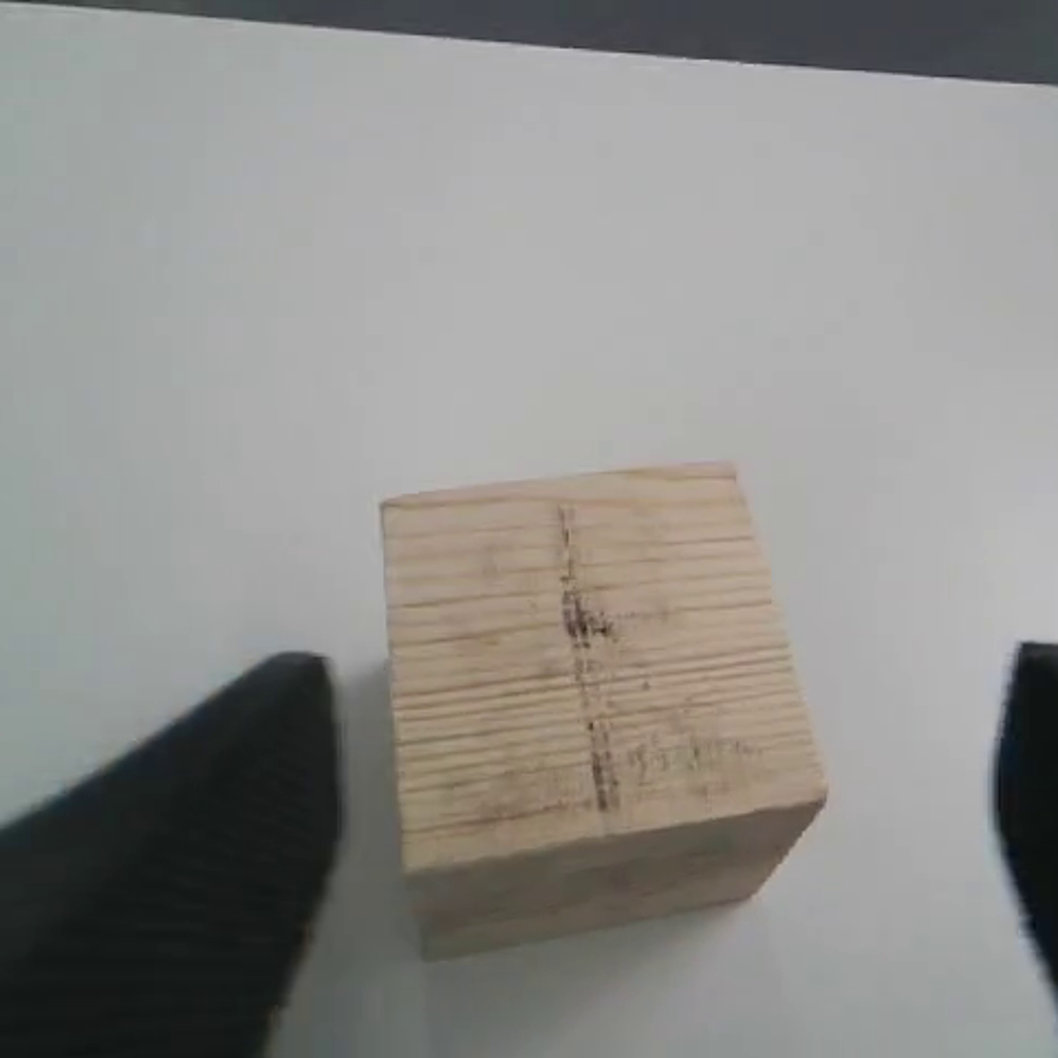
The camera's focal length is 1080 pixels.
> How wide do my fingers need to spread to hold the wooden cube at x=609, y=765 in mm?
About 80 mm, judging by the image.
